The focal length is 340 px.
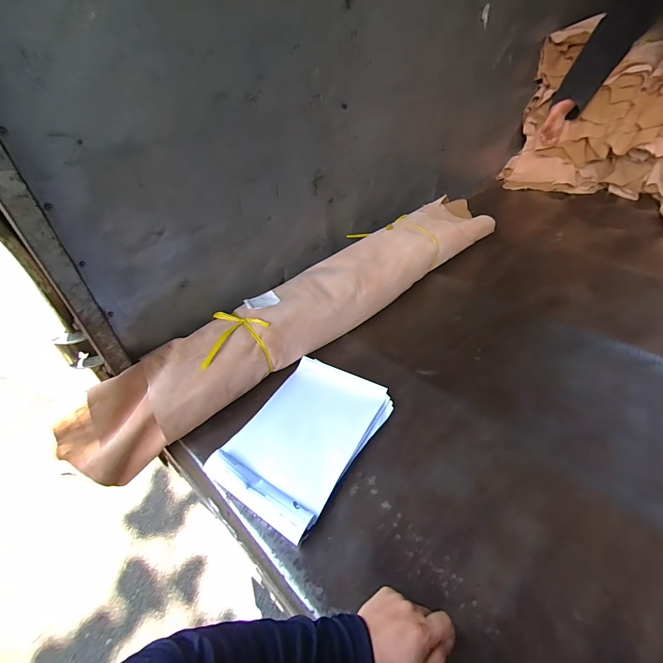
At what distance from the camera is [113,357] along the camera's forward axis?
0.605 metres

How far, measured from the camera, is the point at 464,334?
0.864 meters

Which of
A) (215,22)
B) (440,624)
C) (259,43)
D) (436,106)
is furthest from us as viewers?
(436,106)

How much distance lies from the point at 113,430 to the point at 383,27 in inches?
40.54

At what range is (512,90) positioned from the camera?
1347mm

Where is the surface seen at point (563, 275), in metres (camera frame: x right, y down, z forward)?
(0.673, -0.164, 1.018)

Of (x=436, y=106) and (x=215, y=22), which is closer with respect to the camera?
(x=215, y=22)

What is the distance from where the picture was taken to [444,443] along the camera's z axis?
2.071ft

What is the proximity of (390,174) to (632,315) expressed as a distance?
72.9 cm

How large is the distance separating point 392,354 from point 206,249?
467 millimetres

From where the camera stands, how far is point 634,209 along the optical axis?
4.313 ft

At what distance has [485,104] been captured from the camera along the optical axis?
1.249 m

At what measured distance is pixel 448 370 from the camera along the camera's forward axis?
0.765 metres

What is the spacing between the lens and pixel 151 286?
0.645 metres

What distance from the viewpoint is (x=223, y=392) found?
653 mm

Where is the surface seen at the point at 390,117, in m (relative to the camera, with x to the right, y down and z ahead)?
(0.157, -0.583, 0.922)

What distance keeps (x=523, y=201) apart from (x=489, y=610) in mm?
1520

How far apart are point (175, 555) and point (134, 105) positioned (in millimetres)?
1304

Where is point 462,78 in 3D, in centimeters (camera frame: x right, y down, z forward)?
(41.5, -81.1, 109.2)

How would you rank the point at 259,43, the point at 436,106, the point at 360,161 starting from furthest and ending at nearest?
the point at 436,106
the point at 360,161
the point at 259,43

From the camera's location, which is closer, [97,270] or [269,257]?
[97,270]

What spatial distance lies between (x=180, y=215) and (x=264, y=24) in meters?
0.370
